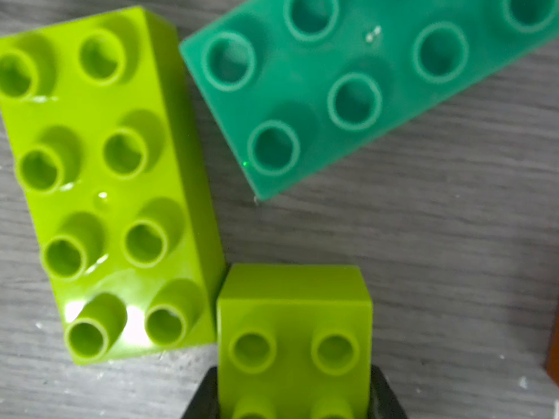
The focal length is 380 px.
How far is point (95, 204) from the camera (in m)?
0.077
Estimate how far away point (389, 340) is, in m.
0.098
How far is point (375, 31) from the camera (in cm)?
6.8
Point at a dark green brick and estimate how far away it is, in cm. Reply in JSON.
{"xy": [373, 26], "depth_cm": 6.8}
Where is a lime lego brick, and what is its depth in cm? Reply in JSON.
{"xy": [294, 320], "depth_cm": 7.6}
